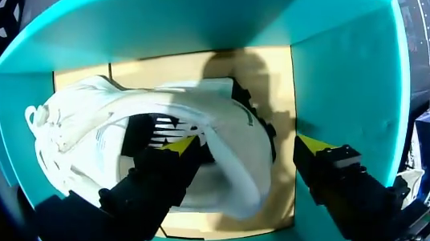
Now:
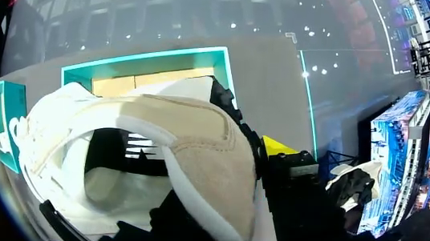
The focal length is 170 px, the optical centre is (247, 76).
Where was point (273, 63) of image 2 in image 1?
hidden
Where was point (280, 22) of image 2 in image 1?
out of view
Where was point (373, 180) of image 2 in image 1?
[409, 190]
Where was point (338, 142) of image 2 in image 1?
hidden
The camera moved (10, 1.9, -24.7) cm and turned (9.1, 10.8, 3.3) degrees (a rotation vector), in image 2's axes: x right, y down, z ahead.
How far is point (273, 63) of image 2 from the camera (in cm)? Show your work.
Same point in image 1: hidden, so can't triangulate
Estimated depth ≈ 51.3 cm
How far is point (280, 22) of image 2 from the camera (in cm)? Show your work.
Same point in image 1: out of view, so can't triangulate
Estimated depth ≈ 59.4 cm
